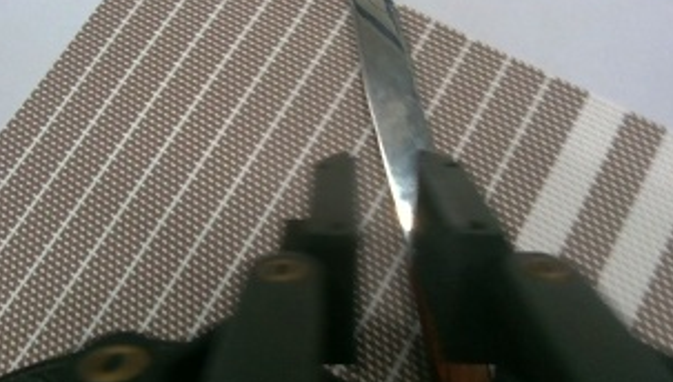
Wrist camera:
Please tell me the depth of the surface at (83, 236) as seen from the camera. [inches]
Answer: Depth: 5.6 in.
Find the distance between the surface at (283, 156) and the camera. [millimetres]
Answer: Roughly 141 mm.
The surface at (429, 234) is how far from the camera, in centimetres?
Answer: 8.6 cm, roughly.
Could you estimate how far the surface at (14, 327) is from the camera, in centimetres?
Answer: Depth: 13.7 cm.
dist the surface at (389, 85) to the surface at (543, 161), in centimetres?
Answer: Best guess: 4.8 cm.
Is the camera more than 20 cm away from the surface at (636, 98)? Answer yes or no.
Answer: No
